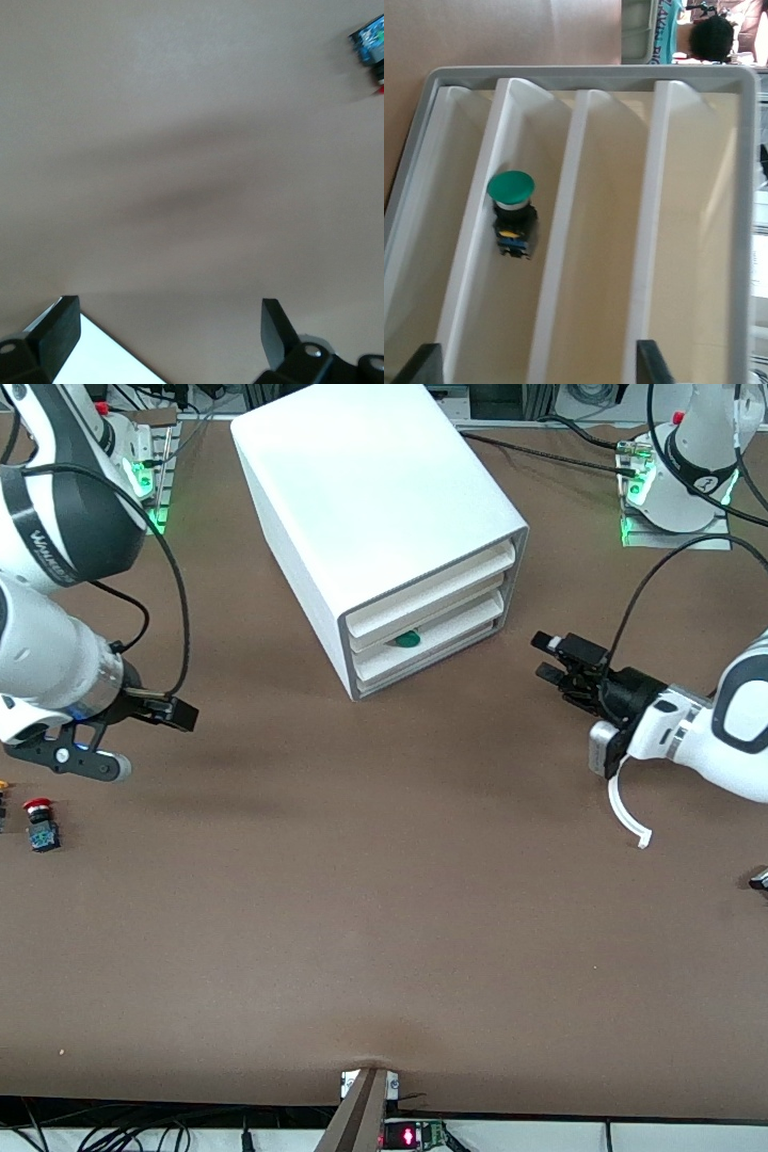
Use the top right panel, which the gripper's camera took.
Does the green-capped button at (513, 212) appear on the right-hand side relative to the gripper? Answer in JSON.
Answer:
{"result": false}
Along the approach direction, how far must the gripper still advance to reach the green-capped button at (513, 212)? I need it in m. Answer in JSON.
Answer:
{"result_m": 0.179}
